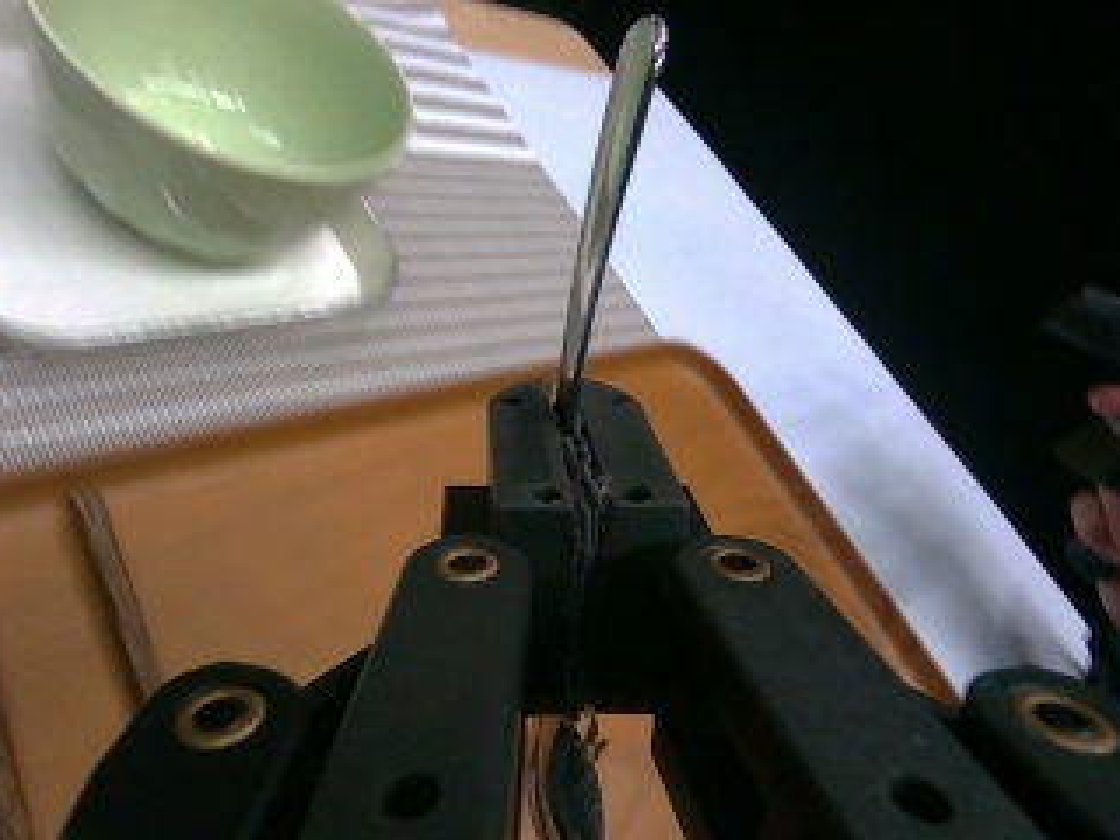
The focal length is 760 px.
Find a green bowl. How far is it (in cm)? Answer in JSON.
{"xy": [225, 103], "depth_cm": 29.3}
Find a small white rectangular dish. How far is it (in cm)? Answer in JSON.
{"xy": [57, 278], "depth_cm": 23.2}
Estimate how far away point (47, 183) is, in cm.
25.0
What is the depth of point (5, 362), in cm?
21.0
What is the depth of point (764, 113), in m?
1.245
